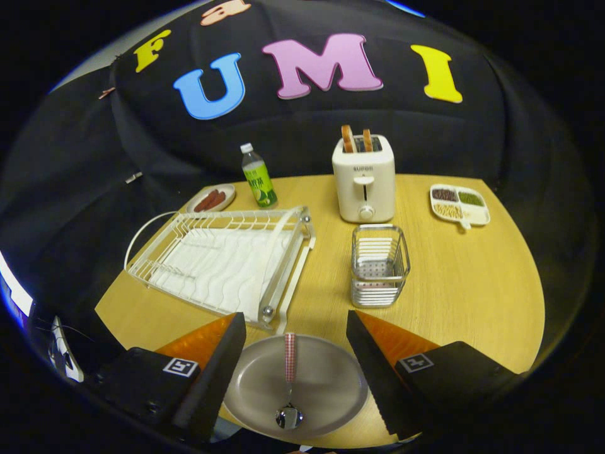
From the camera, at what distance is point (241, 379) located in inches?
8.01

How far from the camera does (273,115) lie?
609 mm

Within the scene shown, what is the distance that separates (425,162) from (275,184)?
1.814 feet

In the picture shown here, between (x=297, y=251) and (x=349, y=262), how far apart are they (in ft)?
0.324

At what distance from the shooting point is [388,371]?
0.064 metres

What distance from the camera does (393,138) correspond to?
0.594 metres

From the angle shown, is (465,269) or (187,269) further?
(187,269)

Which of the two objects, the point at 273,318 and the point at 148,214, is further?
the point at 148,214

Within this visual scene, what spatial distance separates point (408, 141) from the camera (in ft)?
1.931

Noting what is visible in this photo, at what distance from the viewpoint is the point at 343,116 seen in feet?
1.891

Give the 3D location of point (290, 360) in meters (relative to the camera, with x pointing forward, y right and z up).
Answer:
(0.210, -0.014, -0.195)

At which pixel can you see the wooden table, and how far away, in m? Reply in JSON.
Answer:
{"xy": [467, 296], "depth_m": 0.234}

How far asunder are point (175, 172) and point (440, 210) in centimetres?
107.1

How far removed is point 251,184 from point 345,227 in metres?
0.262

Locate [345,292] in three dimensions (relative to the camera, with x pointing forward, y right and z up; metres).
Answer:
(0.313, 0.069, -0.121)

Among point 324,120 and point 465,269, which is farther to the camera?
point 324,120

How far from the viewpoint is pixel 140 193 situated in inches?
33.02

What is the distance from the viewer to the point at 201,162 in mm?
793
